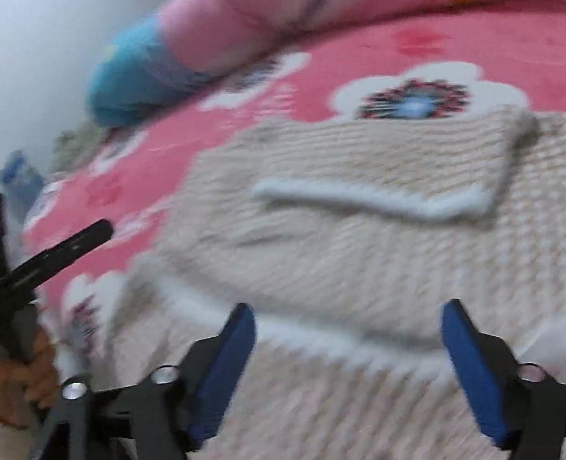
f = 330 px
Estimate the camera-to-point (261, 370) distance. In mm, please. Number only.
204
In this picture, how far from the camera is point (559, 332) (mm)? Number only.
119
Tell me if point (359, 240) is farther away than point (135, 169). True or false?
false
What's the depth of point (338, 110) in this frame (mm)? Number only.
409
